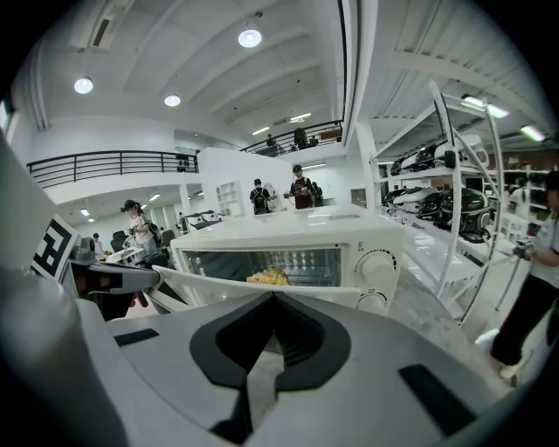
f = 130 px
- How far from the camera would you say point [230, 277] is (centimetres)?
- The camera is 40.1 cm from point [230, 277].
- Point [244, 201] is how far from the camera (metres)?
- The depth is 4.149 m.
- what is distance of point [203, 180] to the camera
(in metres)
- I'd estimate 4.502 m.
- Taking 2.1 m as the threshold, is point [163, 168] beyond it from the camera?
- Yes
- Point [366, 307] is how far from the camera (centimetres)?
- Maybe 14.5 cm.
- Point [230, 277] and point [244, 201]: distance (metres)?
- 3.974 m
